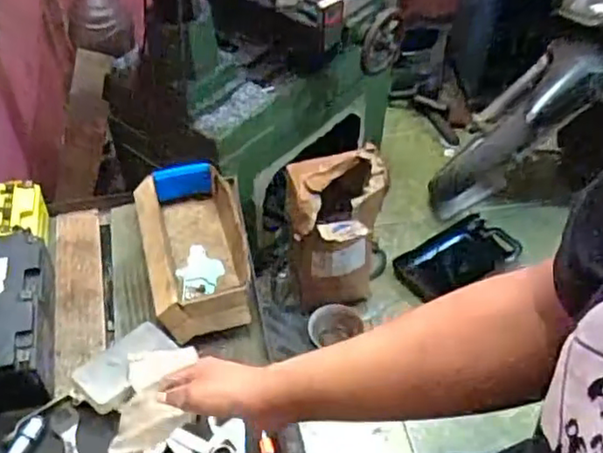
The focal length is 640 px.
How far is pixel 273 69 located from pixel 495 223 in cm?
80.3

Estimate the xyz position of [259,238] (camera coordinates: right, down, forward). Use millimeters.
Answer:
(-111, 30, 1609)

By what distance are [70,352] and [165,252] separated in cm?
18.9

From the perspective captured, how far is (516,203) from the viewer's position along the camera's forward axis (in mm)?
1970

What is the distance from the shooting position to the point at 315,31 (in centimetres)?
142.2

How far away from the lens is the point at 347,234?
143.6 centimetres

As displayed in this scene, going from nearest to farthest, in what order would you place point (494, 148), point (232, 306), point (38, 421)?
point (38, 421) → point (232, 306) → point (494, 148)

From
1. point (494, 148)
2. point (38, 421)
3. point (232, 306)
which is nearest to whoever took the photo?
point (38, 421)

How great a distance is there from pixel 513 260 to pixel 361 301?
1.370 ft

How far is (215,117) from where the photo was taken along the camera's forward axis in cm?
139.6

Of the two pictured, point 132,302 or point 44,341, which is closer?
point 44,341

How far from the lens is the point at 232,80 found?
1.46m

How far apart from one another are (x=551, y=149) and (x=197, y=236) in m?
1.42

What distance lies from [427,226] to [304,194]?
615mm

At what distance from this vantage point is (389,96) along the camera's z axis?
2090 mm

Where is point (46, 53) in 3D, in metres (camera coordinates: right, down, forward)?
(-0.984, -0.665, 2.356)

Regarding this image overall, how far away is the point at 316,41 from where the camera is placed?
1.44 metres

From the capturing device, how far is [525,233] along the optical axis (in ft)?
6.00

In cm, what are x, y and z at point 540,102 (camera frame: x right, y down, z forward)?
(52.6, -27.6, 151.8)

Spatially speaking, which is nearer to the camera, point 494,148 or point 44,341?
point 44,341

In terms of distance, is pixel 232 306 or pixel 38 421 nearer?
pixel 38 421

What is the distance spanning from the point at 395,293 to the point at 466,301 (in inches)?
48.11

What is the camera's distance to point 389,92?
81.80 inches
